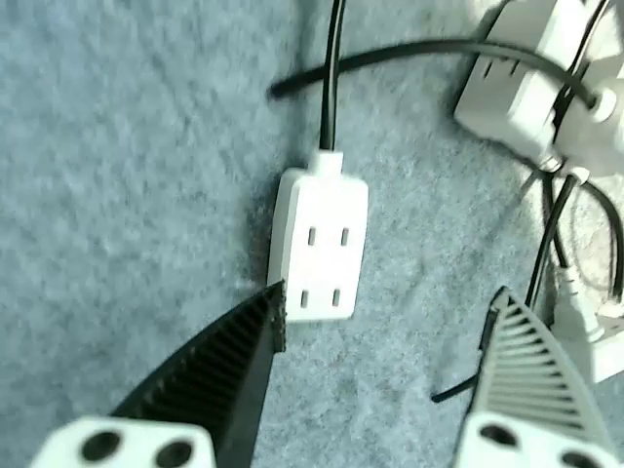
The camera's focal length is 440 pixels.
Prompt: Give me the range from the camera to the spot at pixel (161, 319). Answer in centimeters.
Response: Its depth is about 15.5 cm.

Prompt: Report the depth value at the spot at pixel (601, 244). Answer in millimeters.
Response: Maybe 248 mm.

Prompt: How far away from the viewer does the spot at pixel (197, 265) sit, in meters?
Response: Roughly 0.155 m from the viewpoint.

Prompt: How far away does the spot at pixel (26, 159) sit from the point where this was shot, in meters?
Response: Close to 0.127 m.

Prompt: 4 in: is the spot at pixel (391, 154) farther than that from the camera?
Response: Yes.

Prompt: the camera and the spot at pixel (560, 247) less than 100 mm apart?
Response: No.

